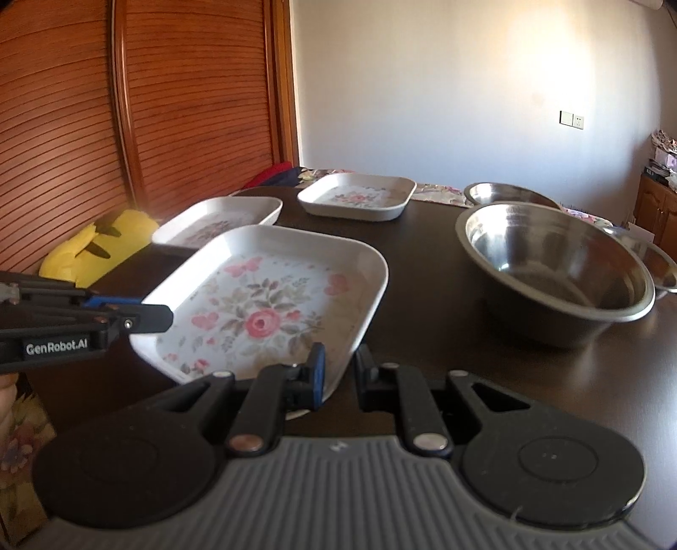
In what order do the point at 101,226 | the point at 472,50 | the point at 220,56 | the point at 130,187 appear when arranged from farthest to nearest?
the point at 472,50 → the point at 220,56 → the point at 130,187 → the point at 101,226

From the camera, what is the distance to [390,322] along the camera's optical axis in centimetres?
22.5

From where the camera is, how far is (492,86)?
1.515 meters

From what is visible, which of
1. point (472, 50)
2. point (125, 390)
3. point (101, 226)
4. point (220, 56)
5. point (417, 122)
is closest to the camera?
point (125, 390)

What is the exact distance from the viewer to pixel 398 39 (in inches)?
62.76

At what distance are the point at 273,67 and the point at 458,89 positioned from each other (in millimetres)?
1200

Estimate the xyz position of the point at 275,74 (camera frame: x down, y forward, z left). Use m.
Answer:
(-0.870, 1.117, 0.274)

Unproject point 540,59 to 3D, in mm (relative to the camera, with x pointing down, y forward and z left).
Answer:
(-1336, 1264, -1223)

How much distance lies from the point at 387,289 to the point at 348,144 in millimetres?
2141

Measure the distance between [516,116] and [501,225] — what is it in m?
1.868

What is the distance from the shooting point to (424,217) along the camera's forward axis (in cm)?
38.7

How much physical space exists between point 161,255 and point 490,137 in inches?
78.57

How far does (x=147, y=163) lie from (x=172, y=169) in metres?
0.101

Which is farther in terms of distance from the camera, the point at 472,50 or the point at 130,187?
the point at 472,50

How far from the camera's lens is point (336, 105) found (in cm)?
202.9

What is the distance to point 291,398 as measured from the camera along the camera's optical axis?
0.293 feet

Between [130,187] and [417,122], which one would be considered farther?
[417,122]

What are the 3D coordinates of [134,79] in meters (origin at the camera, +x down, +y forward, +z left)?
(-0.563, 0.611, 0.584)

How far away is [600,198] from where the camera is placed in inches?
58.66

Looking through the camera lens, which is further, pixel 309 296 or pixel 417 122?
pixel 417 122

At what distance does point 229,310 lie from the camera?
18.8 centimetres

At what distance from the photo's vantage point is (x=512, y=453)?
0.048 metres

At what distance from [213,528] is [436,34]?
2234 millimetres
